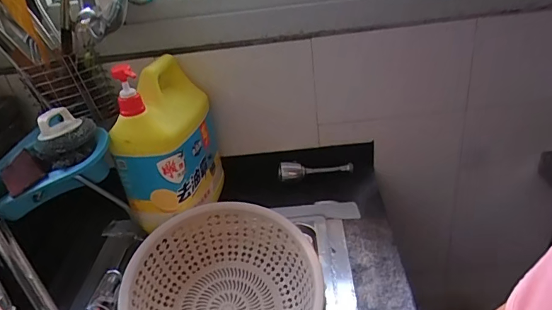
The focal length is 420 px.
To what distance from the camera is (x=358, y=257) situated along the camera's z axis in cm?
69.0

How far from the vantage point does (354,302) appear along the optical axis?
0.614 meters

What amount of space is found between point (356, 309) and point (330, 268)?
3.26 inches

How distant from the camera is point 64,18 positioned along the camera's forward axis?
660mm

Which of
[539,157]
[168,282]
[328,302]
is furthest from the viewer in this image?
[539,157]

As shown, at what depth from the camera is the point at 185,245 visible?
28.91 inches

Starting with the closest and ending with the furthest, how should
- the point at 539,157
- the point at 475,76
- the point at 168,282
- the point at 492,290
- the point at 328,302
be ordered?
the point at 328,302
the point at 168,282
the point at 475,76
the point at 539,157
the point at 492,290

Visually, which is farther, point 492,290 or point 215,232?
point 492,290

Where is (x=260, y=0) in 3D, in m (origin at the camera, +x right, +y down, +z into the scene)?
(-0.026, -0.269, 0.728)

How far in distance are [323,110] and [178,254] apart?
14.78 inches

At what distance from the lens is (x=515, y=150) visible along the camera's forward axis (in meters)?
0.867

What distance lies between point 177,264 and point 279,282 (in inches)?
7.17

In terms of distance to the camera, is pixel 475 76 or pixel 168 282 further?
pixel 475 76

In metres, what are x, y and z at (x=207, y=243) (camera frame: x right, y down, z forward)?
(-0.123, 0.160, 0.756)

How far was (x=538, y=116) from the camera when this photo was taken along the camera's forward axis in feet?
2.691

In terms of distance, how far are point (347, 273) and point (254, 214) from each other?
0.601 ft

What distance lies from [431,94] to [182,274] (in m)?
0.585

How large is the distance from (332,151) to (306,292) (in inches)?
12.10

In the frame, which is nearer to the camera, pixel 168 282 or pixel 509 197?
pixel 168 282

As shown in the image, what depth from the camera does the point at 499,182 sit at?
0.908 m

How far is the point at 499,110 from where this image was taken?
812 millimetres

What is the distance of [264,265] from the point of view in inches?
29.72

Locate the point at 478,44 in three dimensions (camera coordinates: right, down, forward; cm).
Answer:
(36.4, -19.8, 75.2)
